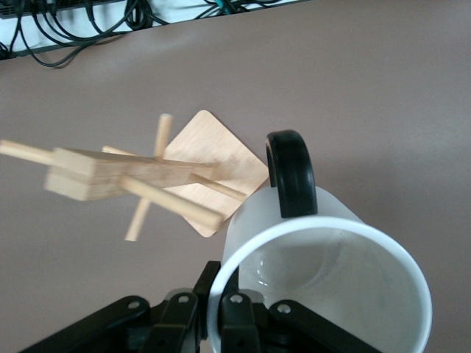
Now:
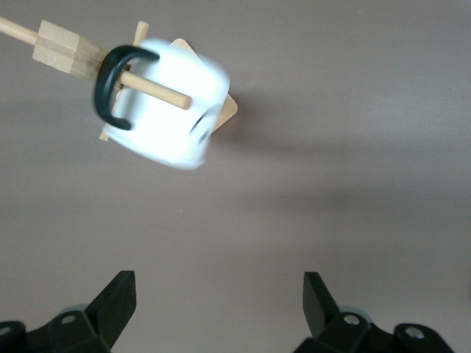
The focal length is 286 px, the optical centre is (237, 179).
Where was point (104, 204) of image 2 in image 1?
[137, 286]
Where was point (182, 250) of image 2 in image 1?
hidden
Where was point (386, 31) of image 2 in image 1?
[420, 74]
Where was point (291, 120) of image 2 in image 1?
[328, 179]
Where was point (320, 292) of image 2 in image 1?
on the gripper
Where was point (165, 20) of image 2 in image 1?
[186, 94]
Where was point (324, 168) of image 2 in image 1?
[373, 227]
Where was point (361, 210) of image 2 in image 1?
[426, 271]
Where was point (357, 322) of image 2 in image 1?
on the gripper
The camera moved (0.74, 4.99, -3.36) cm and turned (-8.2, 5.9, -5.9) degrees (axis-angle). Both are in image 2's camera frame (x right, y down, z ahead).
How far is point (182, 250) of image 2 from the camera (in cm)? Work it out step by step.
Same point in image 1: hidden, so can't triangulate
Depth ~ 55.5 cm
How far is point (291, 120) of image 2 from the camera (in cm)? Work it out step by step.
Same point in image 1: (328, 179)
Lens distortion: small
Corrected for the turn = (328, 179) rotated by (8.2, -5.9, 5.9) degrees = (299, 146)
Parallax in y = 146 - 120 = 26 px
Pixels from centre = 146 - 179 = -33 px
Depth = (focal length * move down - pixels from centre * move ahead) / parallax = (286 * 4.99 - (-33) * (-3.36)) / 26 = (1427.14 - 110.88) / 26 = 1316.26 / 26 = 50.6 cm
